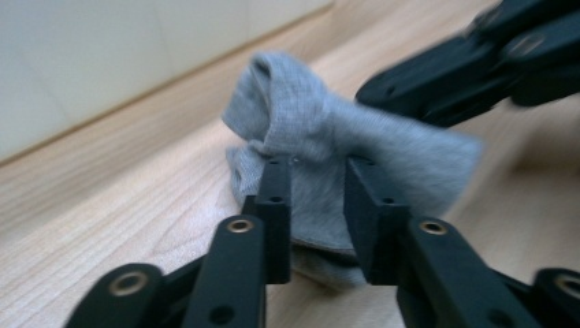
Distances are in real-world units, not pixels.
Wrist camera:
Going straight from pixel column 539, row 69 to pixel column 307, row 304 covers 100 mm.
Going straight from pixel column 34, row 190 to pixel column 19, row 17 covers 69 mm.
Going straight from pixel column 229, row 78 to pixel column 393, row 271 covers 151 mm.
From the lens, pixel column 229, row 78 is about 184 mm away.
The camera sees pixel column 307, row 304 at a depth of 106 mm.
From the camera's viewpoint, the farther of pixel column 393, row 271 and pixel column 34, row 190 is pixel column 34, row 190.
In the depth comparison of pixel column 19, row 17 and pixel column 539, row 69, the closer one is pixel column 539, row 69.
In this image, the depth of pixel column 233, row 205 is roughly 129 mm.
